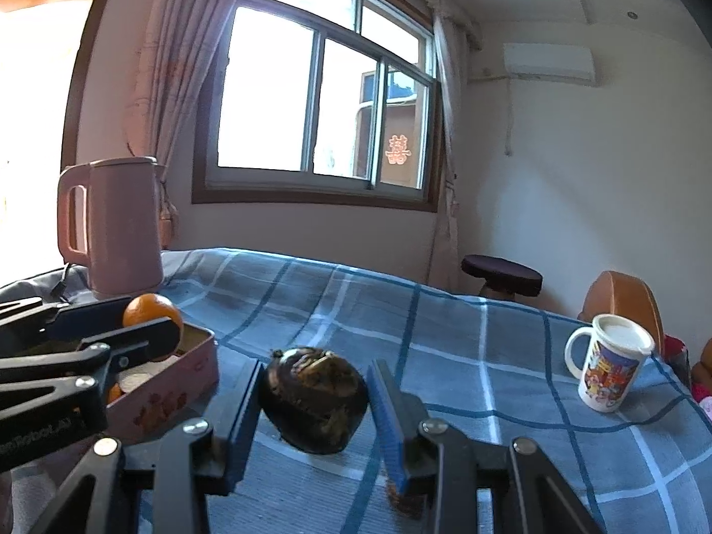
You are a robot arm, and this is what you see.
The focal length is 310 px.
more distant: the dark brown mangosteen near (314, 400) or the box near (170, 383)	box
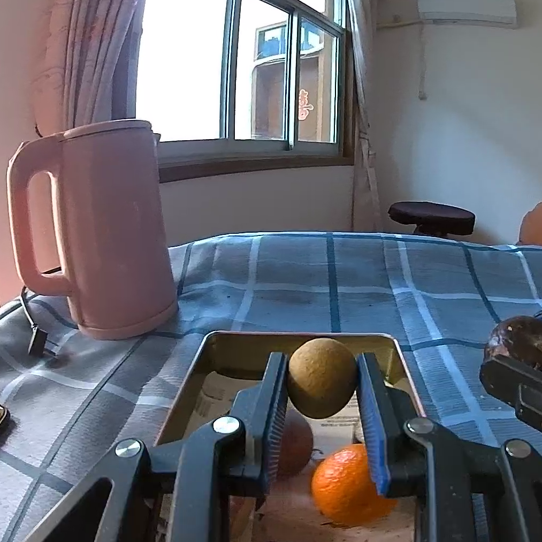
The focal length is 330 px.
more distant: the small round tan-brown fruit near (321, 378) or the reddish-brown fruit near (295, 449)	reddish-brown fruit
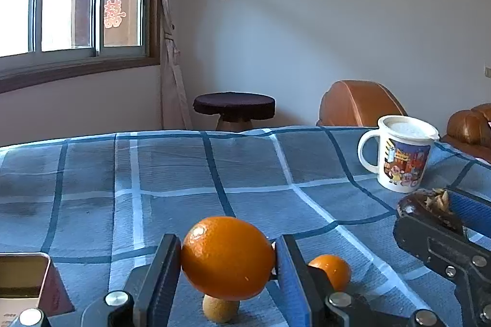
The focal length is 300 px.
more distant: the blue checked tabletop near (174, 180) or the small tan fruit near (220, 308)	blue checked tabletop
